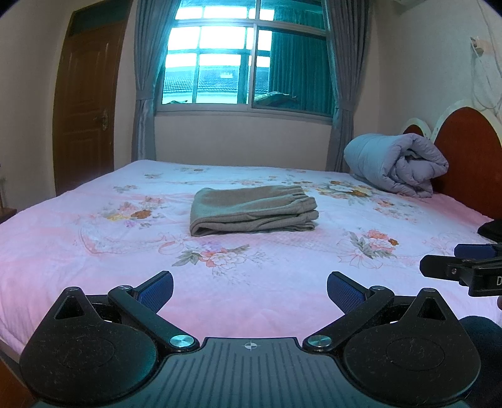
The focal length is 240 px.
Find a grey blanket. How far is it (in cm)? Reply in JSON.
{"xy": [265, 207], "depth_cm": 55.5}
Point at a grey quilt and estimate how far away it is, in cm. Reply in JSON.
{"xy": [400, 164], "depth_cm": 97.9}
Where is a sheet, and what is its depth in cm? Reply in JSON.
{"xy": [121, 228], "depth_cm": 46.8}
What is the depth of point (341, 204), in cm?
73.4
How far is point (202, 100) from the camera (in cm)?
183.0
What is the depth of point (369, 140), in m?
1.190
